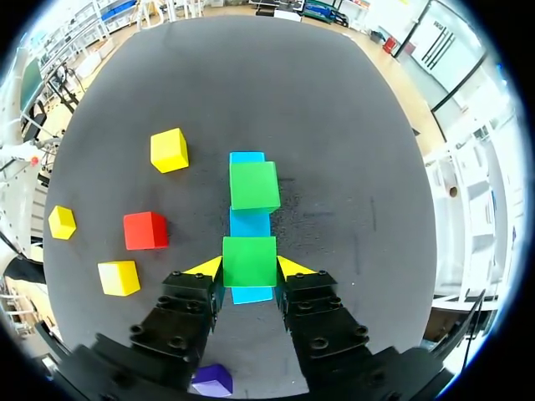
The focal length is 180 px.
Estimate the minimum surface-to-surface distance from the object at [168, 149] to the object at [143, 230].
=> Around 4.2 centimetres
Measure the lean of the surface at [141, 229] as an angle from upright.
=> Around 87 deg
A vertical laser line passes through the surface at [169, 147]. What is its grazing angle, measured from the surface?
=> Around 86 deg
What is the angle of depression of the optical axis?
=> Around 75 deg
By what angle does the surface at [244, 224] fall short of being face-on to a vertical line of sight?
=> Around 1 deg
